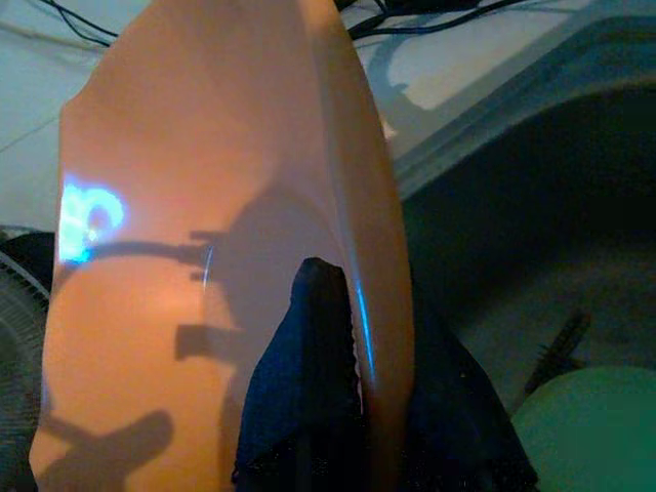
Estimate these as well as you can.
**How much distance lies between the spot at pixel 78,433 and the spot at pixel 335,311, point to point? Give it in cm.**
15.9

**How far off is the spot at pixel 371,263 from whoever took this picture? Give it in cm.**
6.5

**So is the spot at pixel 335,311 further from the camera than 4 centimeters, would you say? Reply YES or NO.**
YES

